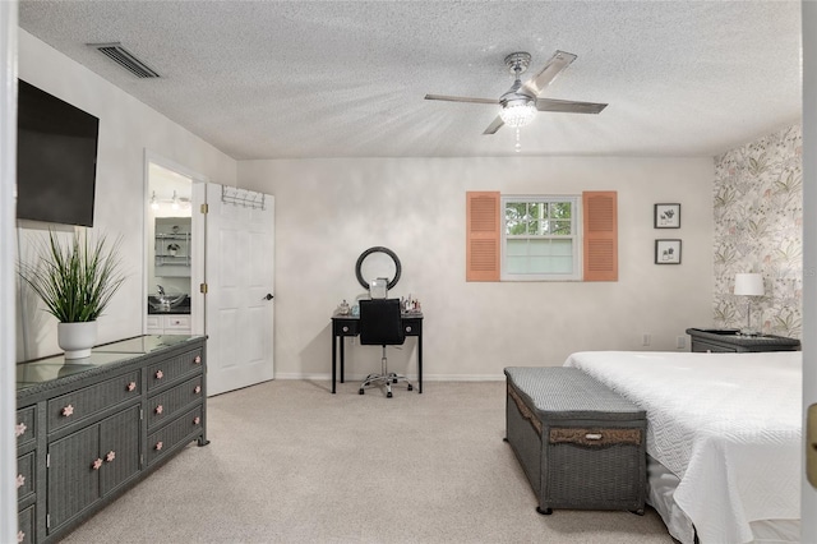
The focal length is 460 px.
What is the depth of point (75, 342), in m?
2.428
